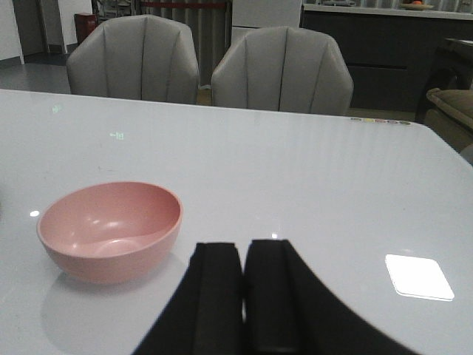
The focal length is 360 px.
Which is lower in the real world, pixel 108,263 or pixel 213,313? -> pixel 108,263
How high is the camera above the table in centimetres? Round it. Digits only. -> 26
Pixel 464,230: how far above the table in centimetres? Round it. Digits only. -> 0
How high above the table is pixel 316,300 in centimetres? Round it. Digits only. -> 20
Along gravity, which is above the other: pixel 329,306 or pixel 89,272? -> pixel 329,306
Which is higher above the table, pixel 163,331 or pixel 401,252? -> pixel 163,331
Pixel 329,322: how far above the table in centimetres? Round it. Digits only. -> 20
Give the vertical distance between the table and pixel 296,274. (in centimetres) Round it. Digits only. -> 19
